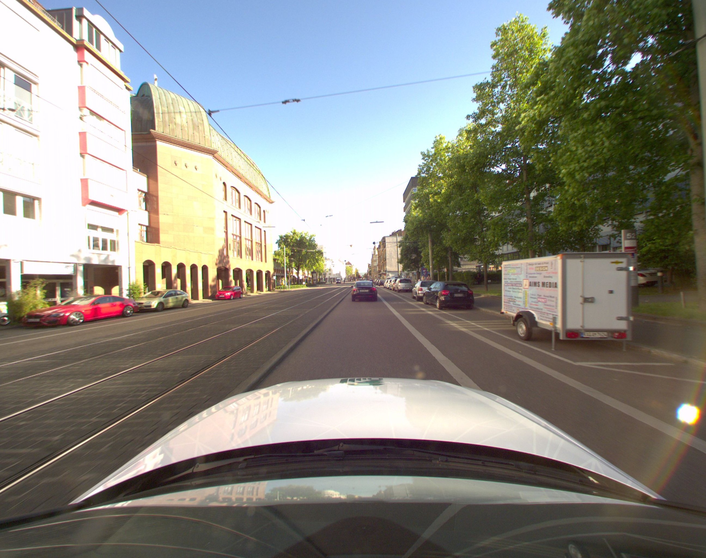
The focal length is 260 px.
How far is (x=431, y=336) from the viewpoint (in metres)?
7.29

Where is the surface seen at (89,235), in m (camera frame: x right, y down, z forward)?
(-16.55, -2.56, 16.27)

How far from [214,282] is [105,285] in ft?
29.2

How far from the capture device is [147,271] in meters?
20.8

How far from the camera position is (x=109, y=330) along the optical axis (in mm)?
10742

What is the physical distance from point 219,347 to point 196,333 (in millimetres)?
2535

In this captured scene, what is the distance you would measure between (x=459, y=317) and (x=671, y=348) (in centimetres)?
577

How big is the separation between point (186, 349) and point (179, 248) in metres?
25.1

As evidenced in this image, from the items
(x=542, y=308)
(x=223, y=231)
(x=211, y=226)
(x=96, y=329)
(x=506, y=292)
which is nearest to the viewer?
(x=542, y=308)

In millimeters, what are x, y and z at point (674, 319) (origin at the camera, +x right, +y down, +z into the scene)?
(8602, 1120, 7184)

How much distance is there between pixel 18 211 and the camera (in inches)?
508

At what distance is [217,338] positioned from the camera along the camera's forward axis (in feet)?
24.5

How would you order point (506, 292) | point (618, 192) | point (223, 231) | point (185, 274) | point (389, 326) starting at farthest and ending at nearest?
point (223, 231)
point (185, 274)
point (618, 192)
point (389, 326)
point (506, 292)

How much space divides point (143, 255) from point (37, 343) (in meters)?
13.3

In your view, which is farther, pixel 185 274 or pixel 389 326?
pixel 185 274

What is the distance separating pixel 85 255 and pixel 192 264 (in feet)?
32.2

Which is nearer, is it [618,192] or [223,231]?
[618,192]

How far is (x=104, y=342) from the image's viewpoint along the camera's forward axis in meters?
7.51

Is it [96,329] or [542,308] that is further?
[96,329]

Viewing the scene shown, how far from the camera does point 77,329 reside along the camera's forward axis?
462 inches

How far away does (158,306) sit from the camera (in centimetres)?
1787

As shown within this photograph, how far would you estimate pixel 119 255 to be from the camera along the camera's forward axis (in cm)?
1791

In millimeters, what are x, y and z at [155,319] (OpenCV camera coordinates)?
(-10886, 2205, 14171)
